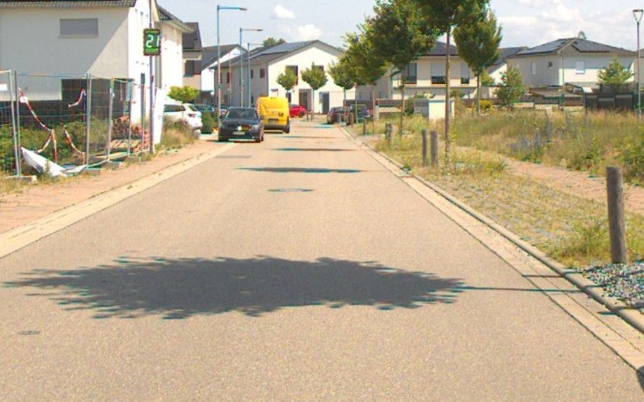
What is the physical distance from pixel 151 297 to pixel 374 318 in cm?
195

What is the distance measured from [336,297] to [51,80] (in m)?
48.6

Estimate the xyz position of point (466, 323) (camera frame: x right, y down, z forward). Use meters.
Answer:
(0.98, 0.79, 9.01)

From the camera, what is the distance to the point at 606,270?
1121cm

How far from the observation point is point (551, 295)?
10296mm

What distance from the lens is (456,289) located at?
34.8 ft

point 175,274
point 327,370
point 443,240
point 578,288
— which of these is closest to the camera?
point 327,370

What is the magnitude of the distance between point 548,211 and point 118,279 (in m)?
7.80

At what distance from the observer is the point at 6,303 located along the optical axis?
9848mm

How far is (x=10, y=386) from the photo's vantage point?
7.08m

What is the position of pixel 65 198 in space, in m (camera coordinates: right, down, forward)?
(-3.93, -0.04, 20.46)

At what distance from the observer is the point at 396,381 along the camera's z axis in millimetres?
7294

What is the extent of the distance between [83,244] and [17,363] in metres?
6.23

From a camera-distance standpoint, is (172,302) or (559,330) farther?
(172,302)

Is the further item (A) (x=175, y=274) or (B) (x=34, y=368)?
(A) (x=175, y=274)

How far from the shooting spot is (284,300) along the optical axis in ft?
33.0

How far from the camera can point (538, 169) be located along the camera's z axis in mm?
28178

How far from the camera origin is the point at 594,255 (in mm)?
12254

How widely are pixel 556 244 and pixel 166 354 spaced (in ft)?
19.9

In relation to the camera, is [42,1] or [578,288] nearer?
[578,288]

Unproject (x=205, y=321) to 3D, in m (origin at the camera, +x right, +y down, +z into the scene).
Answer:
(-0.79, 0.78, 9.11)

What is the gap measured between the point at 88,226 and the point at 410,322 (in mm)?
7651

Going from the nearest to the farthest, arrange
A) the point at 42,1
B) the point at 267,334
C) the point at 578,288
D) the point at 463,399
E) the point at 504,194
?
1. the point at 463,399
2. the point at 267,334
3. the point at 578,288
4. the point at 504,194
5. the point at 42,1
